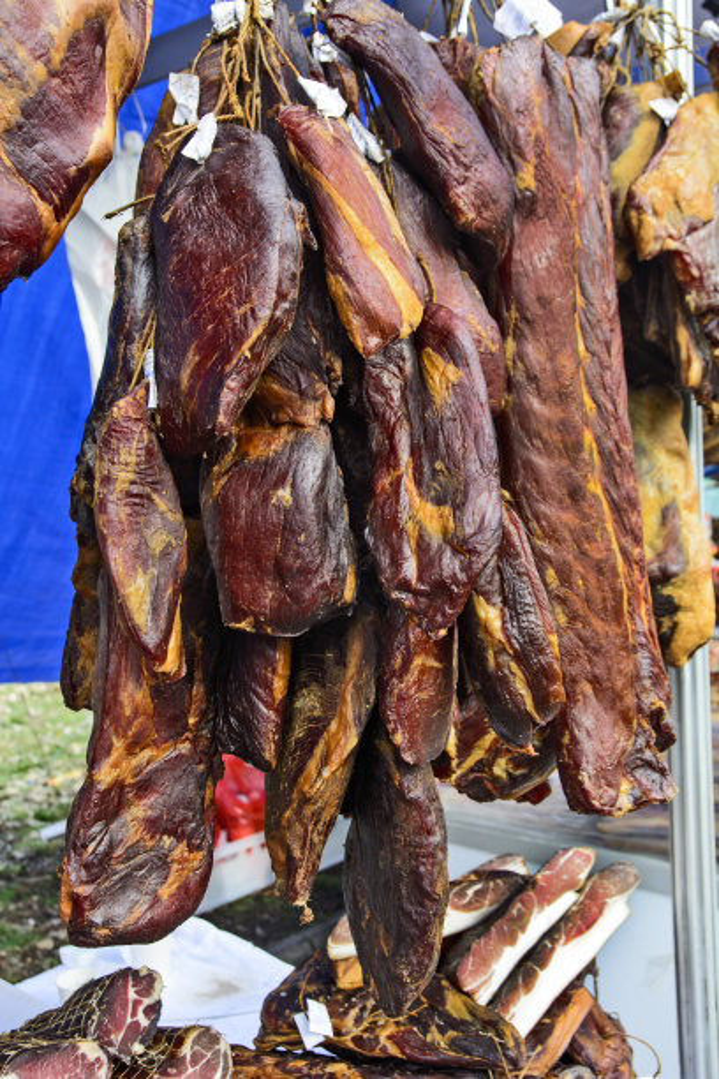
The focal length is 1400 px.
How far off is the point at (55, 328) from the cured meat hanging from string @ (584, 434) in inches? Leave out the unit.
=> 23.4
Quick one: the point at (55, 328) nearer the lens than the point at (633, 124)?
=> no
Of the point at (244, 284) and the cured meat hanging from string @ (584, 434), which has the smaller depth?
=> point at (244, 284)
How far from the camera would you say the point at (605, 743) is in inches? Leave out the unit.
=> 40.9
